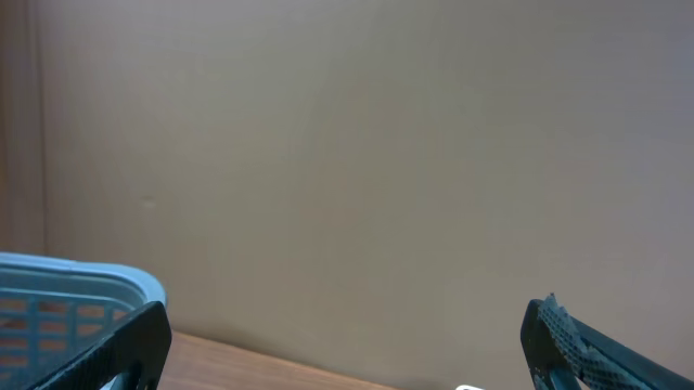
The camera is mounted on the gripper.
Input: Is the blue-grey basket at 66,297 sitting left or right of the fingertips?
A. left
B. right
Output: A
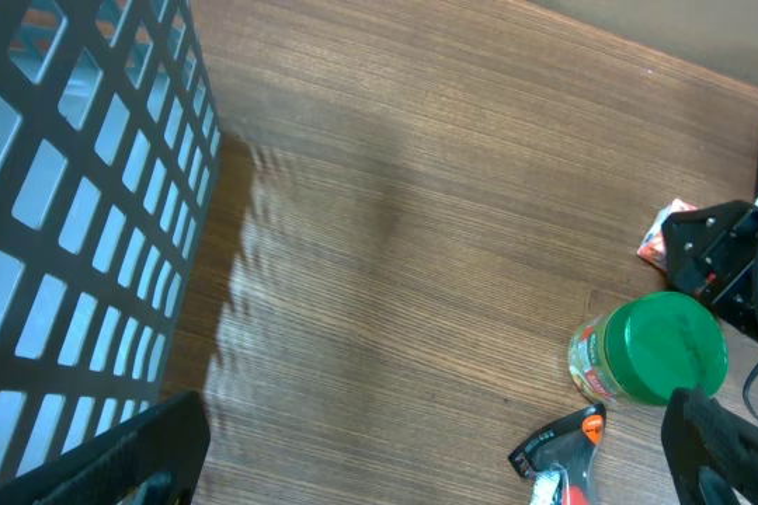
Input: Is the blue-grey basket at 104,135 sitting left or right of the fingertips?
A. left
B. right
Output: A
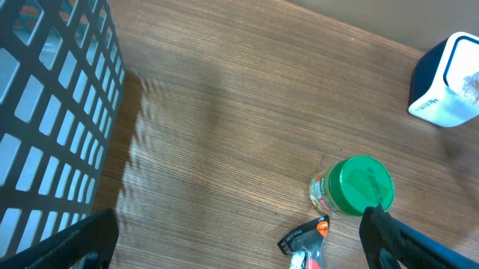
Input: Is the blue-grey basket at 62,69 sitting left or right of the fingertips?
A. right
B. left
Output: B
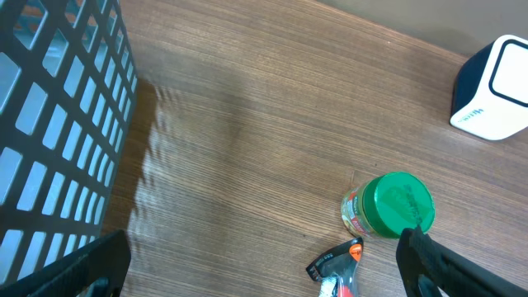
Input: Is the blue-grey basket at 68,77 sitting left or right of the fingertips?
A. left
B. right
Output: A
